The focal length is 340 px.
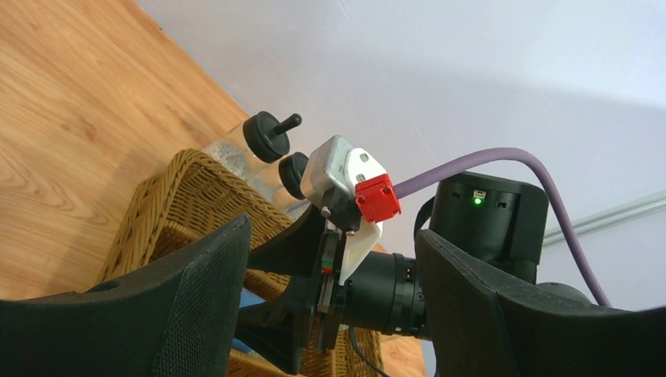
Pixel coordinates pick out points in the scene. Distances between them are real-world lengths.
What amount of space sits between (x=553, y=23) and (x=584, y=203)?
484mm

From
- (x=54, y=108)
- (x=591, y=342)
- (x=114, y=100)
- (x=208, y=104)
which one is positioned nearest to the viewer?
(x=591, y=342)

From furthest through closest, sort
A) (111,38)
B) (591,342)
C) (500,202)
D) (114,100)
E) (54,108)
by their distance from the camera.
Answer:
1. (111,38)
2. (114,100)
3. (54,108)
4. (500,202)
5. (591,342)

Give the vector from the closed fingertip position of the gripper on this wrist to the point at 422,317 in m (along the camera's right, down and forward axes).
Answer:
(0.056, 0.066, 0.077)

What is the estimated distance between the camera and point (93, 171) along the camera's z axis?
319 mm

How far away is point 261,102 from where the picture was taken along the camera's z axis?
1.920 feet

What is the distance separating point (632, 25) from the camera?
0.52 m

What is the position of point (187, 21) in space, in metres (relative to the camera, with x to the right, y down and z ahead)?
(-0.220, -0.247, 0.487)

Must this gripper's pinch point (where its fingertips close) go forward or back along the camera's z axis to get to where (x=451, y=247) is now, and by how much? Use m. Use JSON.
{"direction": "back", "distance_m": 0.029}

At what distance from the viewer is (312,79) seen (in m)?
0.56

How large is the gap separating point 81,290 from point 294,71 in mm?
414

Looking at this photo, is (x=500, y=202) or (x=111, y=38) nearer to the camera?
(x=500, y=202)

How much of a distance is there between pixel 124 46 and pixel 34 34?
100 mm

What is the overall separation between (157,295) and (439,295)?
87 millimetres

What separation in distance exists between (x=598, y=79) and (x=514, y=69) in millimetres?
158

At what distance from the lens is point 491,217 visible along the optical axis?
0.21 m

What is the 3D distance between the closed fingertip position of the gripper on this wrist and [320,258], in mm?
66

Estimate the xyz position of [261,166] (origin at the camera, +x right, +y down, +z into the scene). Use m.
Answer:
(-0.099, -0.032, 0.431)

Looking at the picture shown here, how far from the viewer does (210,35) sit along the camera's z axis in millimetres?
503

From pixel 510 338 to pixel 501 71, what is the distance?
23.37 inches

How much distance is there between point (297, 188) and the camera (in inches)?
17.17

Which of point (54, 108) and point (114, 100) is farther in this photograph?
point (114, 100)

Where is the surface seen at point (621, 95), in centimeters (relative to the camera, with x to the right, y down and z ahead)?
(50.9, -17.4, 60.3)

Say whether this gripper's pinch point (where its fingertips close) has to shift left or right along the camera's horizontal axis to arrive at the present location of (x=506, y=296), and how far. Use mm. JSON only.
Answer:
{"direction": "right", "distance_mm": 39}

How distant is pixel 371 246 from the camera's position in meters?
0.20

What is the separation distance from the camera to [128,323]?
2.17 inches

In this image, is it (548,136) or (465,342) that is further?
(548,136)
